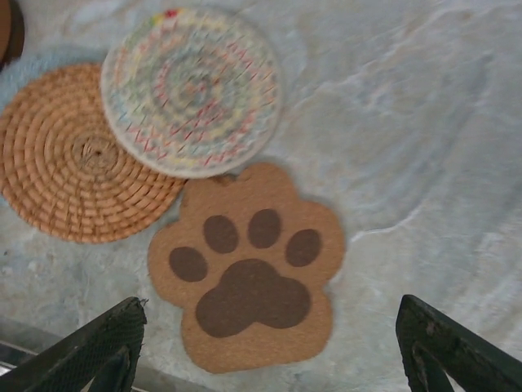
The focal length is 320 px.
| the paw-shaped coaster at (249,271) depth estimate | 191 millimetres. |
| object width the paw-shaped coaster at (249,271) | 116 millimetres. |
